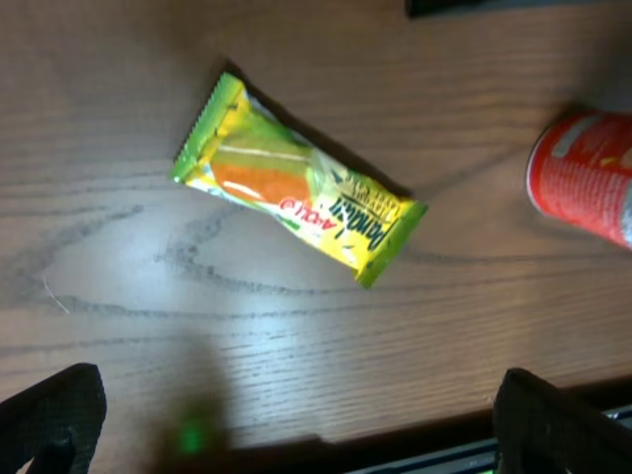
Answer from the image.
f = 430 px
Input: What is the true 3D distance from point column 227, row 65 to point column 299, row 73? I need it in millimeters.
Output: ~36 millimeters
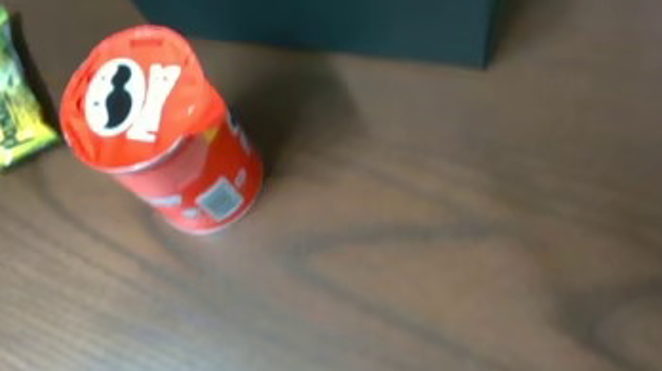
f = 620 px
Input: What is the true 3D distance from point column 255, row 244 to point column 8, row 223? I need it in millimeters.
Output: ~170 millimeters
